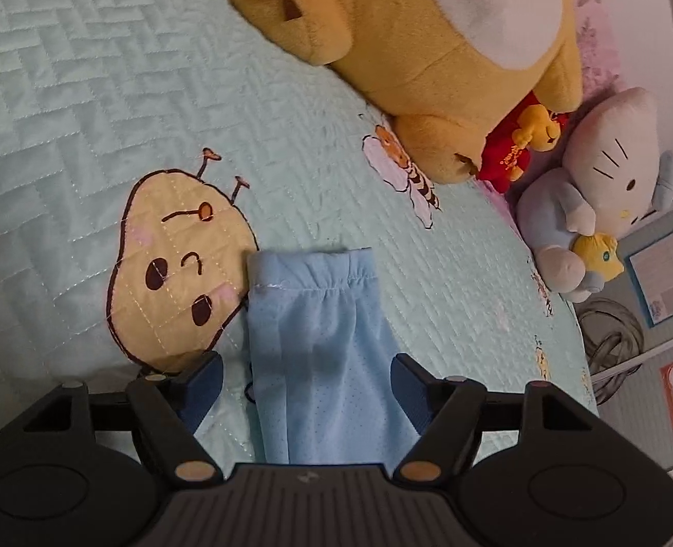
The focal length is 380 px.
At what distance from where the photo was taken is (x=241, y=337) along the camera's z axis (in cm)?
16.4

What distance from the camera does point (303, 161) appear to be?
0.255 m

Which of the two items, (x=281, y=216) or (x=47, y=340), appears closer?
(x=47, y=340)

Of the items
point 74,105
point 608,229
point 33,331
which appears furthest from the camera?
point 608,229

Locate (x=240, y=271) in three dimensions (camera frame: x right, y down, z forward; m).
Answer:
(-0.045, -0.001, 0.177)

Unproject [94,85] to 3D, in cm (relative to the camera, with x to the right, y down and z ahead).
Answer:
(-11.8, -9.4, 14.5)

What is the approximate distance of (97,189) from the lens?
0.132m

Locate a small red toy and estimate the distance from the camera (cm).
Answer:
(512, 155), 71.2 cm

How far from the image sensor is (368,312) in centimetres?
22.3

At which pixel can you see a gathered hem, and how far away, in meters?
(316, 270), 0.190 meters

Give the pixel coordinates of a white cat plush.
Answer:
[607,175]

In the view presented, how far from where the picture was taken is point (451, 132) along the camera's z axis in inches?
16.86

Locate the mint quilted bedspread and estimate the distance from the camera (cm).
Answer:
(25, 88), 11.4 cm

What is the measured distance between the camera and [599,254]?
803 mm

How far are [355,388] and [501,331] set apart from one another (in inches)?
11.92

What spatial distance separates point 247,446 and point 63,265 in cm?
10.1

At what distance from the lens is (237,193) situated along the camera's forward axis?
194 millimetres

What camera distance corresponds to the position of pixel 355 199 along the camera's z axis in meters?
0.285

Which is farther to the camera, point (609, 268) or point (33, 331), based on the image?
point (609, 268)

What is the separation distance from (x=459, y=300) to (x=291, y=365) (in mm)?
235

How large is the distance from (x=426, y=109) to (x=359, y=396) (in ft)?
1.134

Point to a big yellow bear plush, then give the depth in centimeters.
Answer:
(437, 11), 28.8 centimeters
